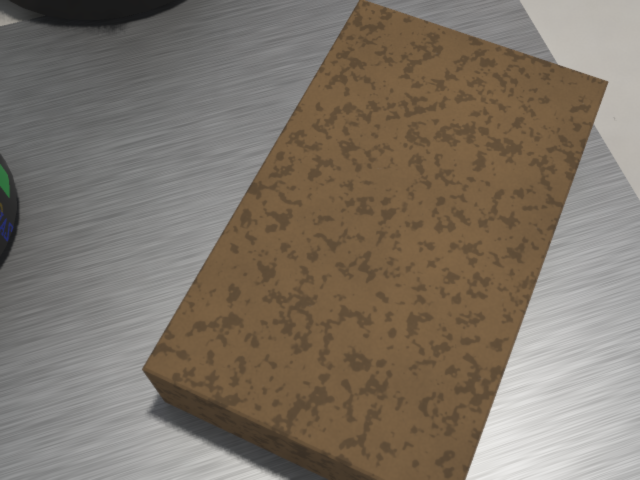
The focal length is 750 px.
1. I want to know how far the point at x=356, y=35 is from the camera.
10.8 inches
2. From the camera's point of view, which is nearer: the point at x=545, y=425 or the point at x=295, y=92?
the point at x=545, y=425
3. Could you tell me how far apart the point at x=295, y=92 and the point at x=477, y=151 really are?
3.6 inches
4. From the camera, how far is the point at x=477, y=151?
9.9 inches
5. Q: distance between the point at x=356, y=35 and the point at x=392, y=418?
5.5 inches
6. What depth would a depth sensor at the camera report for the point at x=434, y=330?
8.7 inches
